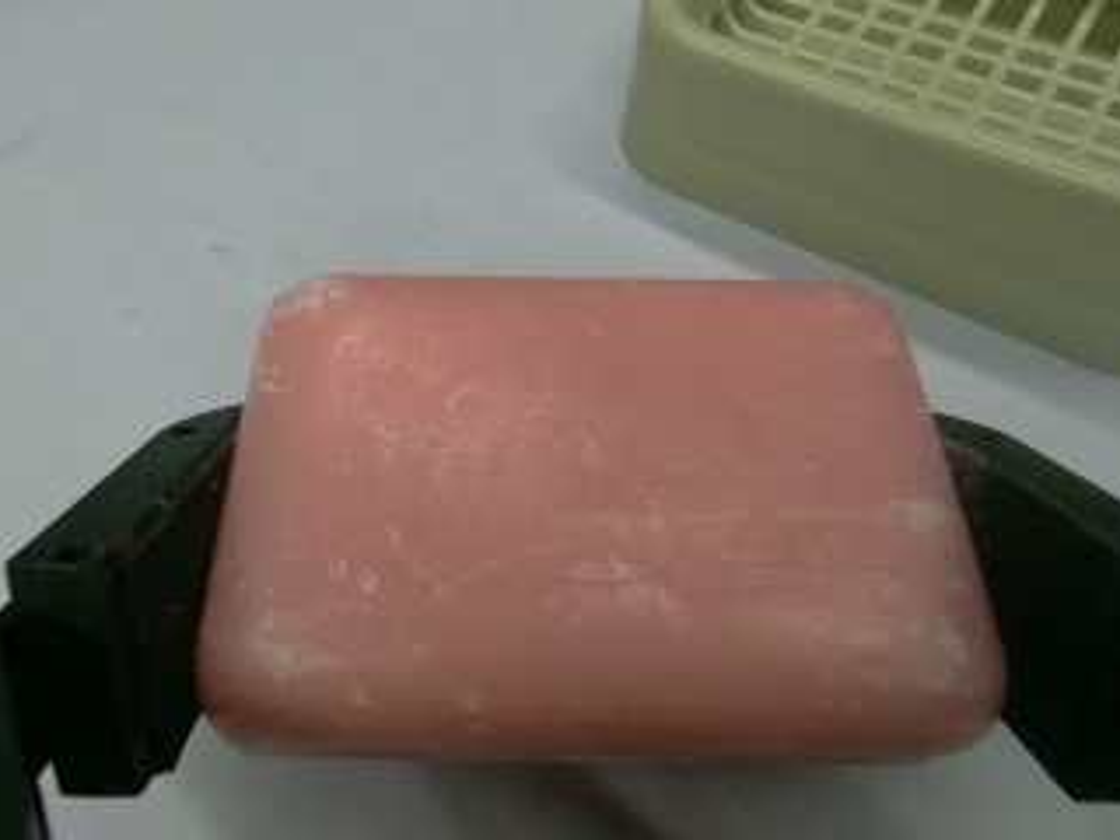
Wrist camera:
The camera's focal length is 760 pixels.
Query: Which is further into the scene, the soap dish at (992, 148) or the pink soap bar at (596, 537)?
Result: soap dish
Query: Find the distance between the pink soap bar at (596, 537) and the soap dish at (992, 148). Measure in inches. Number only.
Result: 4.0
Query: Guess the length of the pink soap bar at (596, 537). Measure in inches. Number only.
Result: 2.8
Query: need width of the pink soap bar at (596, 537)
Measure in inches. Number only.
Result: 1.9
